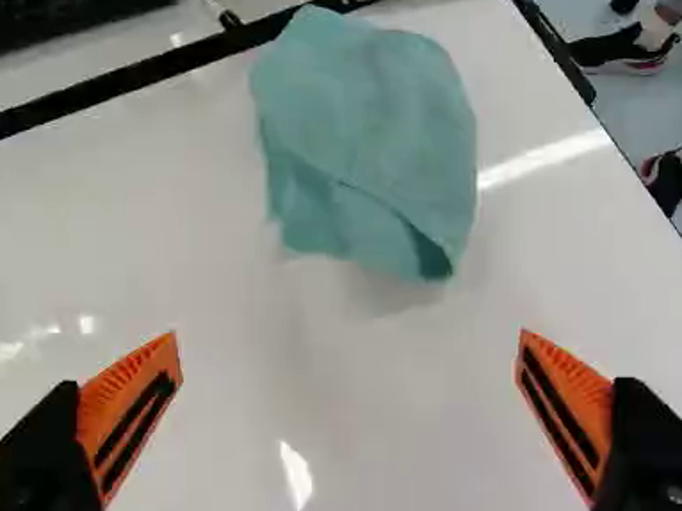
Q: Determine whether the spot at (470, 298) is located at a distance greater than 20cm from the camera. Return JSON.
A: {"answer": true}
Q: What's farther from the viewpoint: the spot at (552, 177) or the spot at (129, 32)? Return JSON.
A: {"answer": "spot at (129, 32)"}
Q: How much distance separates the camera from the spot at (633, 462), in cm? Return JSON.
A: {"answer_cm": 11.0}
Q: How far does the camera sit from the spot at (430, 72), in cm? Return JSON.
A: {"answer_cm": 32.5}
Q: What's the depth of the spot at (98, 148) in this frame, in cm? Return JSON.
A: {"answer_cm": 38.6}
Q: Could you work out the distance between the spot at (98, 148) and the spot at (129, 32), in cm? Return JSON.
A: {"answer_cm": 13.1}
